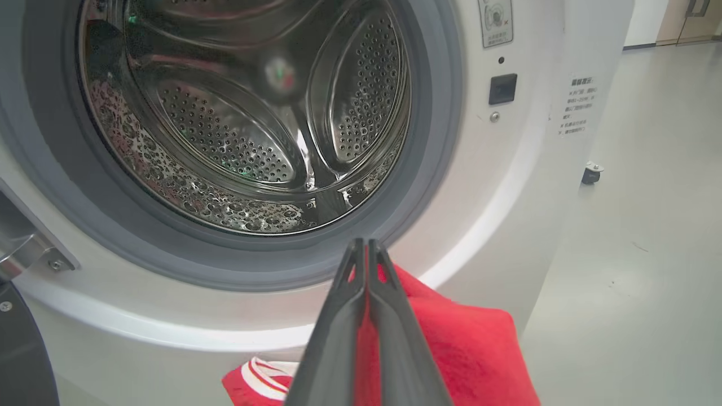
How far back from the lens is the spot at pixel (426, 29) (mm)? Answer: 181
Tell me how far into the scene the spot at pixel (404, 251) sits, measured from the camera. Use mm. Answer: 295
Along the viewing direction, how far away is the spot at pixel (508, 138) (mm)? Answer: 233
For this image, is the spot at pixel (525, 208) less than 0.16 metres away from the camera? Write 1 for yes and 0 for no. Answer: 0
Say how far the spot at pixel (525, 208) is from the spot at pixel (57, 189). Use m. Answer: 0.405
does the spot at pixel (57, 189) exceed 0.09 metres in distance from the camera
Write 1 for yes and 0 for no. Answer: 1
